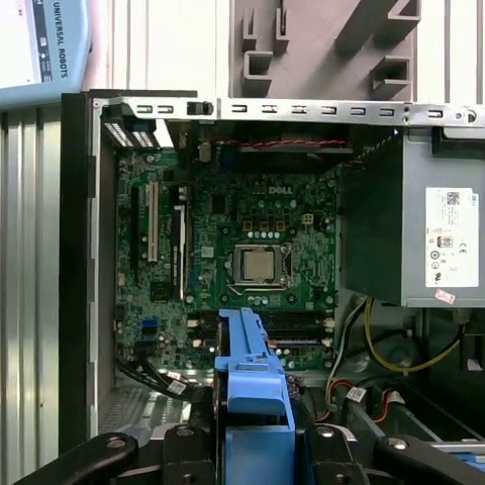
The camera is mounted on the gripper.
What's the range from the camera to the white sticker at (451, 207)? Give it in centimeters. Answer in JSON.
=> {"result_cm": 31.0}
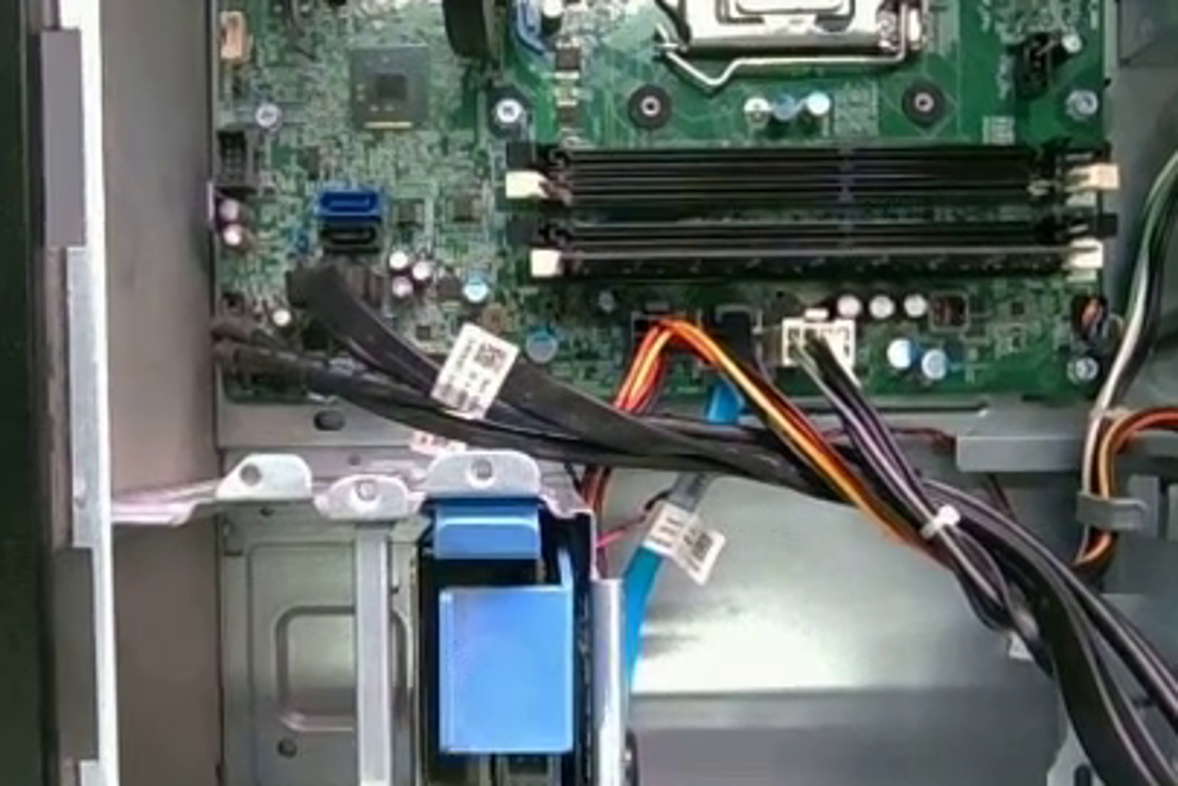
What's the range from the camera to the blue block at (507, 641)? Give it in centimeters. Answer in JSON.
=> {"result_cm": 18.0}
